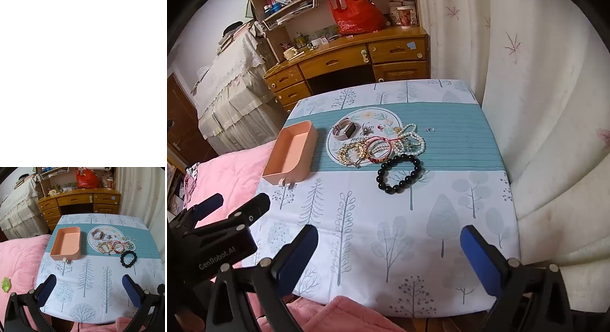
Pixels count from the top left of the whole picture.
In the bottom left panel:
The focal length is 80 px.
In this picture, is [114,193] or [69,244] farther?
[114,193]

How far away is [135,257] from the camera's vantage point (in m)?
0.302

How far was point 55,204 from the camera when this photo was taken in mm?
945

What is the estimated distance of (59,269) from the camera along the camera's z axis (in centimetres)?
33.2

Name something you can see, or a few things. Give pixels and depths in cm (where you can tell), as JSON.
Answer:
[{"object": "tabletop", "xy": [95, 287], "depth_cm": 27.0}, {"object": "peach tray", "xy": [66, 244], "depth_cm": 40.6}, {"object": "watch", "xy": [97, 234], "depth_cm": 42.0}, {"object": "round mat", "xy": [106, 239], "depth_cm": 39.2}, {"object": "pink blanket", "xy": [16, 258]}]

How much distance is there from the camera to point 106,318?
19.2 centimetres

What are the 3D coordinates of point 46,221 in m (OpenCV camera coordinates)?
(-0.637, -0.502, 1.208)

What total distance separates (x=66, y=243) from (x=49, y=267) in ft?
0.490

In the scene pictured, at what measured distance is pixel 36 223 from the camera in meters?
1.133

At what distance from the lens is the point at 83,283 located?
286 millimetres

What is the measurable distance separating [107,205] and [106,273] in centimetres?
93.3

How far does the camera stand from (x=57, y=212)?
42.24 inches

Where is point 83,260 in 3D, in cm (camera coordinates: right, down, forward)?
(0.7, 4.7, 34.3)

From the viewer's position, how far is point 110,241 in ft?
1.217

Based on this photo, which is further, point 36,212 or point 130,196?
point 36,212

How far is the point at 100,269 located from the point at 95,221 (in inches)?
12.61

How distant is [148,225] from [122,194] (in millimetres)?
561

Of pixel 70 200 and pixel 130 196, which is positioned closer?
pixel 130 196
